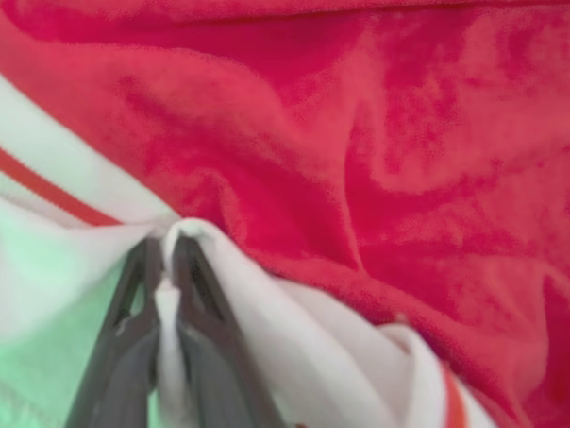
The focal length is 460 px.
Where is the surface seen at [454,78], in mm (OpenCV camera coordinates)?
(43, -35, 131)

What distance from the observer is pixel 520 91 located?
0.139 m

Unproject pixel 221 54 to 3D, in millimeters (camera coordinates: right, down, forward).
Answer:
(-14, -35, 101)

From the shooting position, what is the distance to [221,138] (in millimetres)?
96

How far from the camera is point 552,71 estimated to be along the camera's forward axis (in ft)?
0.477

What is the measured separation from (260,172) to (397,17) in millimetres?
57

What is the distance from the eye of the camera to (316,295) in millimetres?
101

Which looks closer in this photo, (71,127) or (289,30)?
(71,127)

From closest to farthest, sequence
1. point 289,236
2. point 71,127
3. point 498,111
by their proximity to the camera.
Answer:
point 71,127 → point 289,236 → point 498,111

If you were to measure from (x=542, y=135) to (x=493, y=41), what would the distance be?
2.8cm

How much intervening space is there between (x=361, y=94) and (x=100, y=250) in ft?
0.231

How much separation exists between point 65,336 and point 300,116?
66 millimetres

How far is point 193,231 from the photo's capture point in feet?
0.298

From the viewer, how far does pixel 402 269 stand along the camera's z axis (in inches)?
4.65

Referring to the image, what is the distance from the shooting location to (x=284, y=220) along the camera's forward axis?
0.343 ft

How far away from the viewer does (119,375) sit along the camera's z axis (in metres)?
0.064

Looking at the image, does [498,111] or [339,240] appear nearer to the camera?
[339,240]

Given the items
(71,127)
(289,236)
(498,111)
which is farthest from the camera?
(498,111)

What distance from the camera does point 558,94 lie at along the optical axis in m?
0.144

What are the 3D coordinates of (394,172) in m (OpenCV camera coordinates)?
(0.025, -0.010, 0.119)

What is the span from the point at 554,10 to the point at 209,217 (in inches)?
4.61

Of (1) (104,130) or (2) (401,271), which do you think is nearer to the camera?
(1) (104,130)

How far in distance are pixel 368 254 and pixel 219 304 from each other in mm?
46
